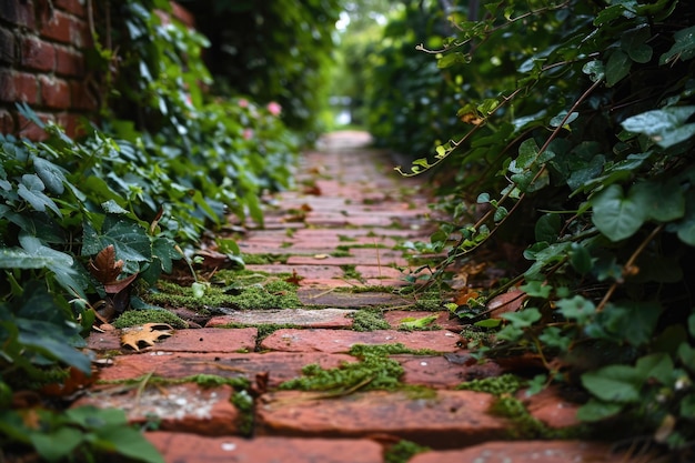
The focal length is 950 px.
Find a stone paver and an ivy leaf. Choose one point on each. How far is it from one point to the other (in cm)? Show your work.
Stone paver: pixel (383, 415), depth ≈ 72.3 cm
Ivy leaf: pixel (614, 383), depth ≈ 68.2 cm
Gap in the image plane ≈ 16.7 cm
Depth gap = 72.3 - 68.2 = 4.1 cm
Distance = sqrt(gap in the image plane^2 + depth gap^2) = sqrt(16.7^2 + 4.1^2) = 17.2 cm
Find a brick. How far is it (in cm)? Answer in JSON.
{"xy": [219, 364], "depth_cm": 81.3}
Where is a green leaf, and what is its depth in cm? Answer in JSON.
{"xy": [616, 213], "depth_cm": 74.0}
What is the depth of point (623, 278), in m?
0.74
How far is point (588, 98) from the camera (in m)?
1.05
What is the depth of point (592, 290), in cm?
82.9
